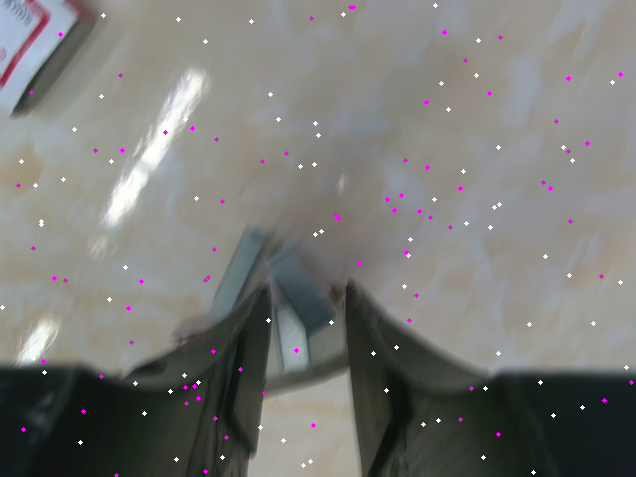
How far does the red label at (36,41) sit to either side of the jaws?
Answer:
left by 7.9 cm
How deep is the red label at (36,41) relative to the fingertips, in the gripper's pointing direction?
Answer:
about 3.7 cm
